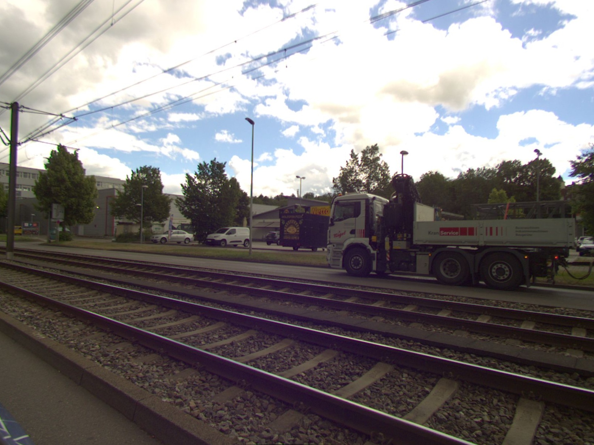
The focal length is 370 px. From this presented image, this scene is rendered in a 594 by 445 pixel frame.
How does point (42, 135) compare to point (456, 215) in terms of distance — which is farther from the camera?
point (42, 135)

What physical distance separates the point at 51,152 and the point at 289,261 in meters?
40.6

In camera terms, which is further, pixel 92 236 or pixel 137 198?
pixel 92 236

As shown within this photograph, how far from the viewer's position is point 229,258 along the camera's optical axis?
2251cm

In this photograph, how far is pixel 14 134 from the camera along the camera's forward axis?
17409 millimetres

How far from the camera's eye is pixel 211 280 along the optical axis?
11.3 m

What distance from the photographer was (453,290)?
10.9 metres

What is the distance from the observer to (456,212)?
1313 cm

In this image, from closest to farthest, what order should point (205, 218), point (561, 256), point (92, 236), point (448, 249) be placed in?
point (561, 256)
point (448, 249)
point (205, 218)
point (92, 236)

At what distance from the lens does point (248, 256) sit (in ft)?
72.7

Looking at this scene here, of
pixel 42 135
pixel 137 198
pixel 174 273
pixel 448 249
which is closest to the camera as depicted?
pixel 448 249

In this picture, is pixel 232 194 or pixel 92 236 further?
pixel 92 236

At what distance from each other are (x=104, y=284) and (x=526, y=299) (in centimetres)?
1053

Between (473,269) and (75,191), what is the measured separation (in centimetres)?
4679

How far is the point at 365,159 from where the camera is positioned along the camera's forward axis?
24553mm

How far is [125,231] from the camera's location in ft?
155

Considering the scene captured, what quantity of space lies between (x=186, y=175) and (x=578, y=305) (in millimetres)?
31269

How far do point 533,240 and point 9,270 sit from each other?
16.9 meters

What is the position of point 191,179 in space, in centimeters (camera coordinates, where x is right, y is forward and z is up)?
(-1014, 3531, 405)

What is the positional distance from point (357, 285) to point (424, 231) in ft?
11.2

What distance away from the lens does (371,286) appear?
35.0 feet

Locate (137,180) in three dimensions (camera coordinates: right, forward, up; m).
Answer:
(-19.14, 43.91, 4.92)

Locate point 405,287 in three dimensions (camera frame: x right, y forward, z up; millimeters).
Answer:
(3078, 10585, -1783)
